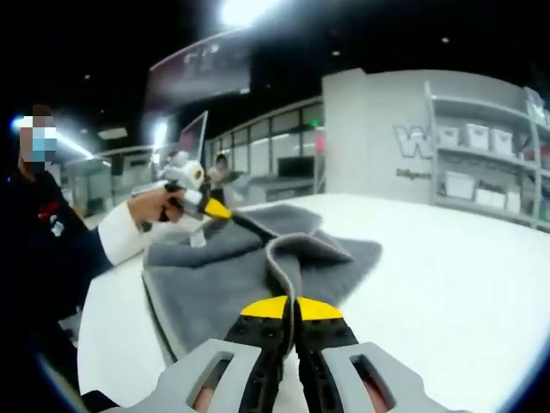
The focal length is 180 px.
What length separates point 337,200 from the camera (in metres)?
0.84

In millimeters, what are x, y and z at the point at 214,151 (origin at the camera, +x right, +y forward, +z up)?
(-2423, 5602, 2119)

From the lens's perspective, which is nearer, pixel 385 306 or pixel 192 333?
pixel 192 333

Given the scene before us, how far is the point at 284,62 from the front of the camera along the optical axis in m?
2.19

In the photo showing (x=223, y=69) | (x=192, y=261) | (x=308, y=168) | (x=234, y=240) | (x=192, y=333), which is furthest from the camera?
(x=308, y=168)

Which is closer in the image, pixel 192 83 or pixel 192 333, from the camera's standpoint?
pixel 192 333

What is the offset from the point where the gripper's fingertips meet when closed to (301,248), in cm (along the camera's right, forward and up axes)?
(0.6, 7.6, 1.7)

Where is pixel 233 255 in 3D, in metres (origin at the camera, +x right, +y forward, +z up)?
(-0.074, 0.245, -0.057)

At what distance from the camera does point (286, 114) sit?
3.87 metres

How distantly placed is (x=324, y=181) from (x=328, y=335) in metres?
2.89

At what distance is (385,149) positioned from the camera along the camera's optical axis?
7.228ft

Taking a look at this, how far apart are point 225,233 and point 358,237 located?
27.7 cm

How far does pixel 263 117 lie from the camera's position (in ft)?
14.10

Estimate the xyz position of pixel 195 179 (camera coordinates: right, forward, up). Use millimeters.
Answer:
(-191, 348, 74)

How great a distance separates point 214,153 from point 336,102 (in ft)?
14.93

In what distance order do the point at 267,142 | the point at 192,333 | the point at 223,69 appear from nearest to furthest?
the point at 192,333 < the point at 223,69 < the point at 267,142

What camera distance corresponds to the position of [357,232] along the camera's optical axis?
1.342 feet

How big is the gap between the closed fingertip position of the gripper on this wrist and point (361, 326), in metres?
0.08

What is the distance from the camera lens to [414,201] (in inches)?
80.78

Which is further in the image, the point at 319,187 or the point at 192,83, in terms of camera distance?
the point at 319,187

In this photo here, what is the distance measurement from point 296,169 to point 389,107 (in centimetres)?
198.3

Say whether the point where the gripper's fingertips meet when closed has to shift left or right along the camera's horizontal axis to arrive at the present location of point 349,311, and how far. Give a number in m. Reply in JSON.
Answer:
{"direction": "right", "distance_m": 0.055}

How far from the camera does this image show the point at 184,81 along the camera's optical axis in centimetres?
50.5

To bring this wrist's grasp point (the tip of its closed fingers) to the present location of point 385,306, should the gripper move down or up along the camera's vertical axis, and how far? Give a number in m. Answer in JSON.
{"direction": "down", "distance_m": 0.047}

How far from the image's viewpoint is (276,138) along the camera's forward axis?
4231 millimetres

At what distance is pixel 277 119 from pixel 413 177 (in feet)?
11.15

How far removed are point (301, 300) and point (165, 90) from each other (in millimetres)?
907
